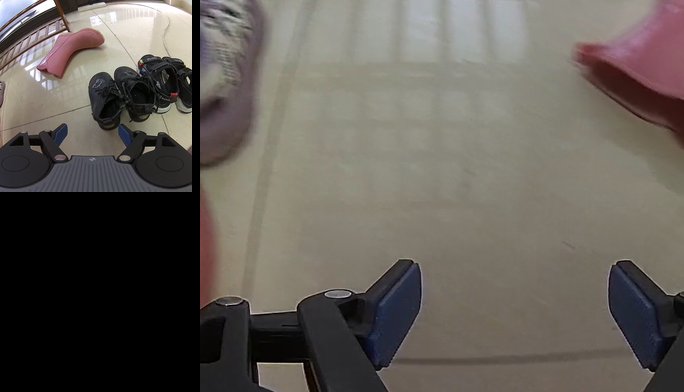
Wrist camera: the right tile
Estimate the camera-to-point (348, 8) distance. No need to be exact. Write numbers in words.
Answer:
Forty-two centimetres
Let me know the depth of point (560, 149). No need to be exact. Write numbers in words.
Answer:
Thirty-six centimetres
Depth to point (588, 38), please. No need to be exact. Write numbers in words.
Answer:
Forty-two centimetres
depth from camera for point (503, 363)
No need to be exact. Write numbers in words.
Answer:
Twenty-nine centimetres
